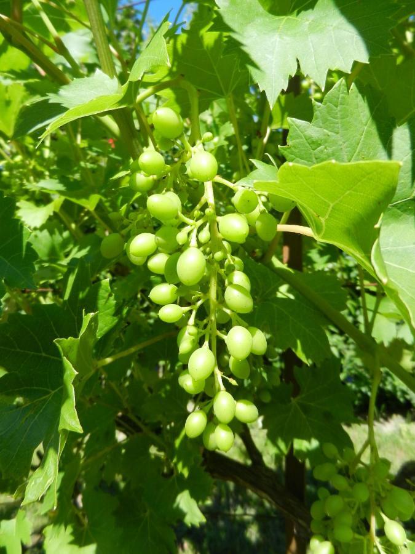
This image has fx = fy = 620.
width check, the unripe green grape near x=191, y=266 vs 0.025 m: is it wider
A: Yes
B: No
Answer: B
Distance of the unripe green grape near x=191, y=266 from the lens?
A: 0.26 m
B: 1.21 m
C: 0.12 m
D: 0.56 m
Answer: A
